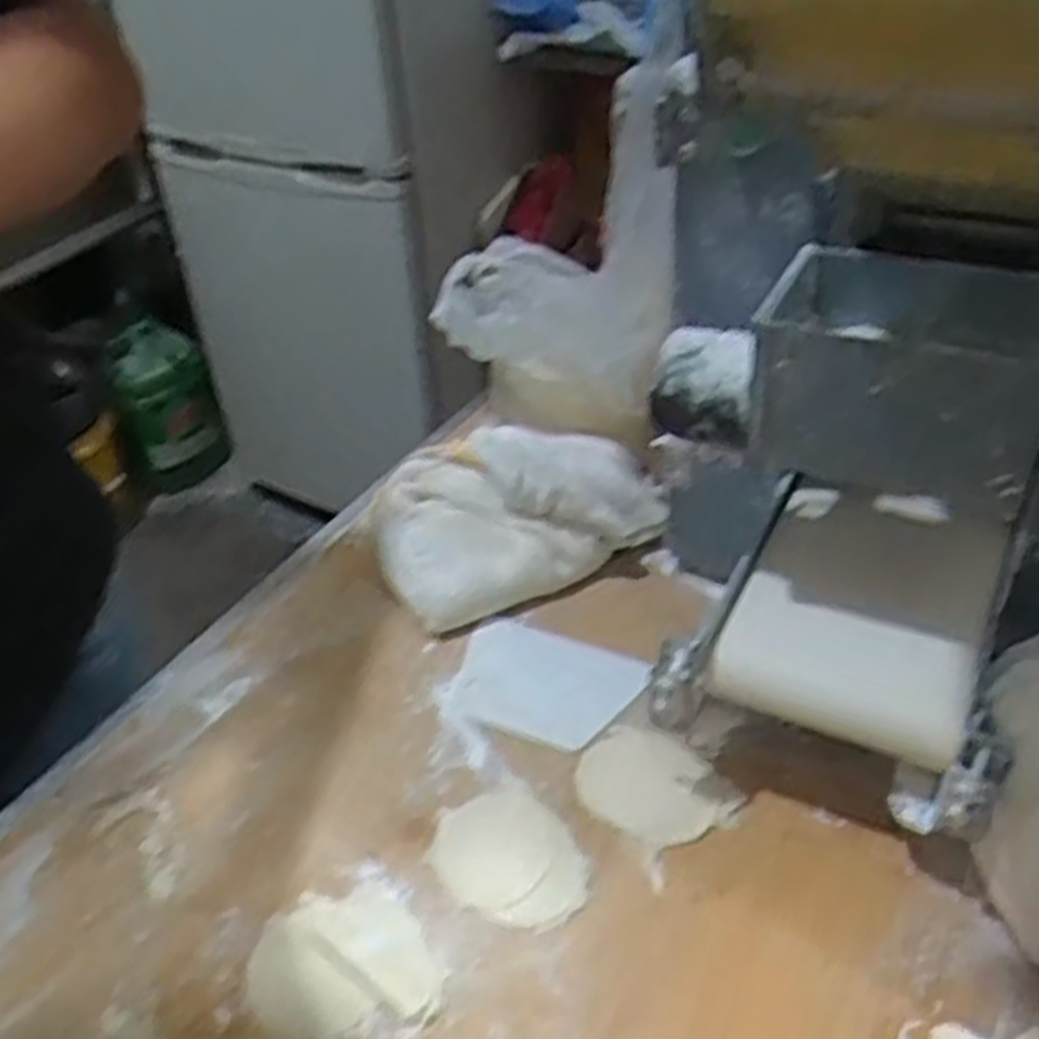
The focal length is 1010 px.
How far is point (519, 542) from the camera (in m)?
0.707
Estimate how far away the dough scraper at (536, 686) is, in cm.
66.5
